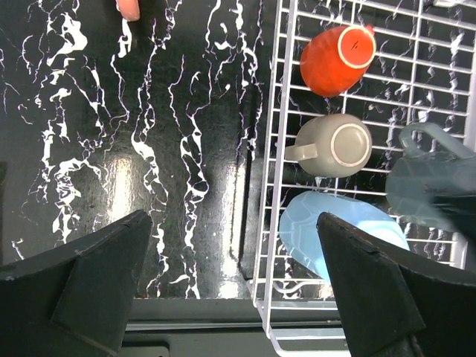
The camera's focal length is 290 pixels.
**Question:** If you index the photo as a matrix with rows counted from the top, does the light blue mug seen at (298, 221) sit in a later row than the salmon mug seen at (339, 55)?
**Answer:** Yes.

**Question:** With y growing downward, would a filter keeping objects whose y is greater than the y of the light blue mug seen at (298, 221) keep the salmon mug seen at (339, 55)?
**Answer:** No.

